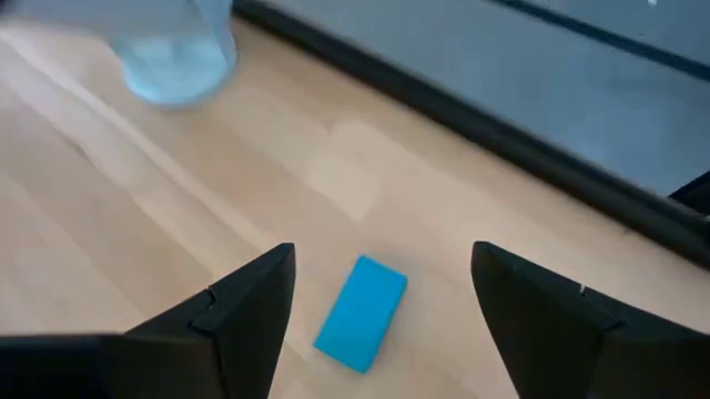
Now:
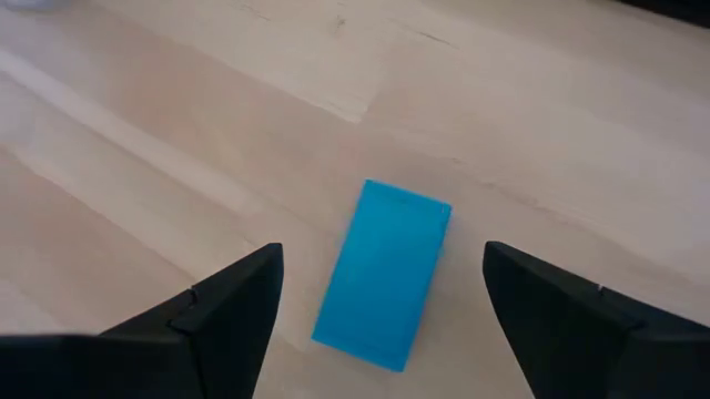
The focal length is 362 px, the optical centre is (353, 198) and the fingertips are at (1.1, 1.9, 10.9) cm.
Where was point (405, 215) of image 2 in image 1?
[380, 278]
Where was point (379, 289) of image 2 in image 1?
[359, 321]
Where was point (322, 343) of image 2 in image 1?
[318, 349]
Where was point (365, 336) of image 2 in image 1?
[346, 347]
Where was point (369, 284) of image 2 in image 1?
[354, 317]
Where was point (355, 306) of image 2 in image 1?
[343, 328]
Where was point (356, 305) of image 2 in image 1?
[344, 328]
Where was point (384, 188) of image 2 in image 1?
[370, 261]
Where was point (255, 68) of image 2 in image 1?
[303, 172]
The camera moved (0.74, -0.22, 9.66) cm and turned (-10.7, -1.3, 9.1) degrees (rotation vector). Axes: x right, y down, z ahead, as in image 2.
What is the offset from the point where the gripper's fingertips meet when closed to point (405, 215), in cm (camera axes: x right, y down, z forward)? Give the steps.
Match in image 1: (380, 278)
Lens distortion: small, but there's too little parallax to triangulate reliably
Depth ≈ 13.2 cm
Right of the camera = (x - centre x) · depth / focal length = (405 - 353) · 13.2 / 362 = 1.9 cm
Down from the camera = (y - centre y) · depth / focal length = (215 - 198) · 13.2 / 362 = 0.6 cm
Offset = (right, down, depth) - fingertips = (1.9, 0.6, 13.2) - (1.1, 1.9, 10.9) = (0.8, -1.3, 2.3) cm
If I closed now, would that point be between the fingertips? no
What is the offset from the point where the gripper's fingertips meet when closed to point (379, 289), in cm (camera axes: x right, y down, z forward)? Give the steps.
Match in image 1: (359, 321)
Lens distortion: small
With the camera's turn undone = (359, 321) rotated by (10.7, 1.3, -9.1) degrees = (380, 247)
Parallax in y = 247 - 289 = -42 px
Pixels from centre = 247 - 198 = 49 px
Depth = (focal length · move down - pixels from centre · move ahead) / parallax = (362 · (-0.22) - 49 · 9.66) / (-42) = (-79.64 - 473.34) / (-42) = -552.98 / (-42) = 13.2 cm
Right of the camera = (x - centre x) · depth / focal length = (379 - 353) · 13.2 / 362 = 0.9 cm
Down from the camera = (y - centre y) · depth / focal length = (289 - 198) · 13.2 / 362 = 3.3 cm
Offset = (right, down, depth) - fingertips = (0.9, 3.3, 13.2) - (1.1, 1.9, 10.9) = (-0.2, 1.4, 2.3) cm
If I closed now, would that point be between the fingertips? no
